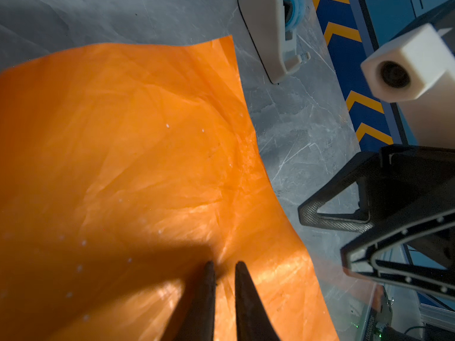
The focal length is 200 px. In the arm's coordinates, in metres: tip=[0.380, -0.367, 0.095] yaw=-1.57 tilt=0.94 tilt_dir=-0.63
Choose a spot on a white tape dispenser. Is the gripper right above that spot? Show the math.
White tape dispenser: at (271, 32)
Spot straight below the gripper: (225, 272)
Gap right in the picture ≈ 0.112 m
Gap up in the picture ≈ 0.234 m
Picture right, in the arm's axes = (cos(yaw), sin(yaw)) = (cos(-1.57), sin(-1.57)) = (0.001, -1.000)
Picture up, in the arm's axes = (-sin(yaw), cos(yaw)) = (1.000, 0.001)
Move = gap right × picture right + gap up × picture up = 0.112 × (0.001, -1.000) + 0.234 × (1.000, 0.001) = (0.234, -0.112) m
Goal = tip + move = (0.380, -0.367) + (0.234, -0.112) = (0.614, -0.479) m
Distance to move = √(0.234² + (-0.112)²) = 0.259 m
Lined up (within 0.02 m)? 0.259 ≥ 0.02, so no
